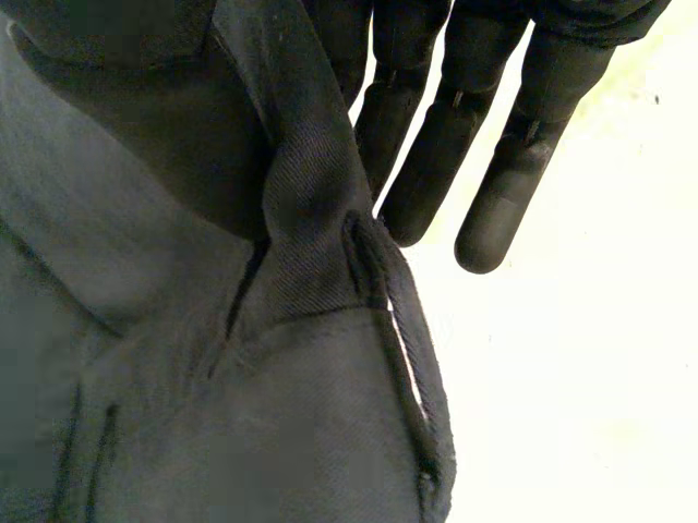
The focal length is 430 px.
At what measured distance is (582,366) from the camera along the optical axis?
1.903 feet

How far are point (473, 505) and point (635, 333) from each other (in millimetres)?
363

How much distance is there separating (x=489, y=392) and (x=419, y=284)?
198 millimetres

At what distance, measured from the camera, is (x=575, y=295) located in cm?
58.2

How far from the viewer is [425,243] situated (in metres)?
0.702

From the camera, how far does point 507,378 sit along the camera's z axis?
0.637 m

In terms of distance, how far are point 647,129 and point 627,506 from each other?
1.595ft

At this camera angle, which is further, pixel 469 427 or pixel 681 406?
pixel 469 427

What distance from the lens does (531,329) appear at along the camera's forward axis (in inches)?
24.23

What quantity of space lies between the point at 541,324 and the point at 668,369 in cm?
15.2

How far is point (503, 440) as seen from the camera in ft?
2.114

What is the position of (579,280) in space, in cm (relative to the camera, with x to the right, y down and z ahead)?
(31.8, 3.1, 57.9)

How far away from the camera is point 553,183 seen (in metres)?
0.594

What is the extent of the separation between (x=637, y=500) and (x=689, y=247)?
330mm

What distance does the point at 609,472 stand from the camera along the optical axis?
567 millimetres

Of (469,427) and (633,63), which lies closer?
(633,63)

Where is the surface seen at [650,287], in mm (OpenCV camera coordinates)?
(383, 37, 534)

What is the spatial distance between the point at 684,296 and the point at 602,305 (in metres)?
0.087

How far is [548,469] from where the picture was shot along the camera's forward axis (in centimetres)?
61.0

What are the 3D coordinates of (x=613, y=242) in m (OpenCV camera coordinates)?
(0.349, -0.020, 0.555)
